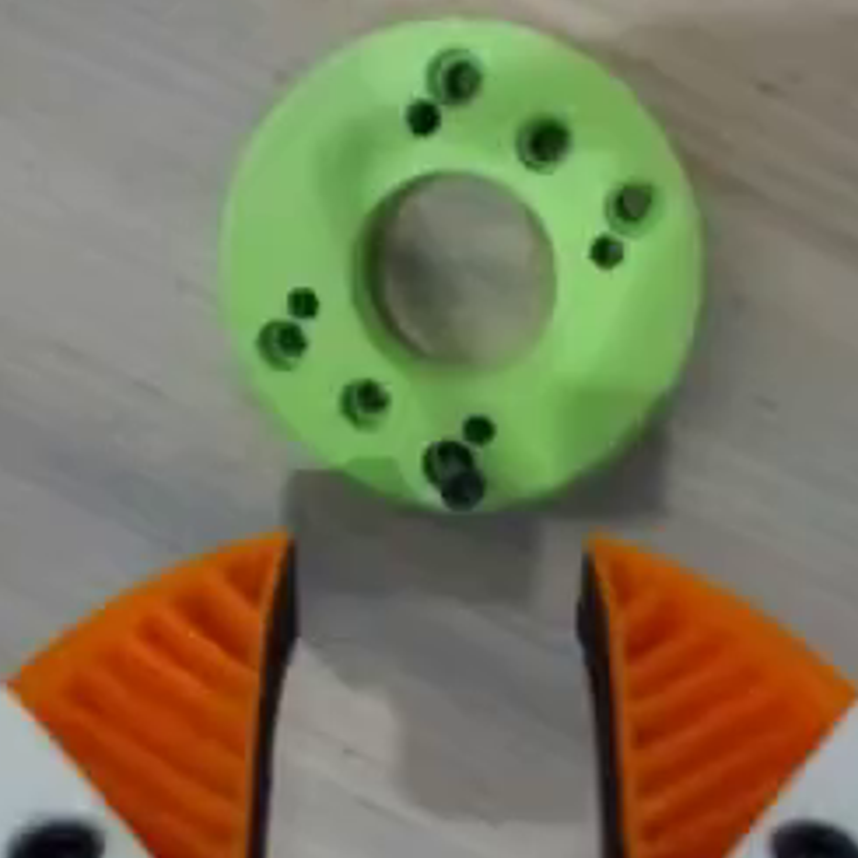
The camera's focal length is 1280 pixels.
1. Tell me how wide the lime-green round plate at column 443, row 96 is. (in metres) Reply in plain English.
A grasp on the lime-green round plate at column 443, row 96 requires a jaw opening of about 0.090 metres.
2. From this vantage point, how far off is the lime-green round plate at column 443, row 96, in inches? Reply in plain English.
The depth of the lime-green round plate at column 443, row 96 is 9.0 inches.
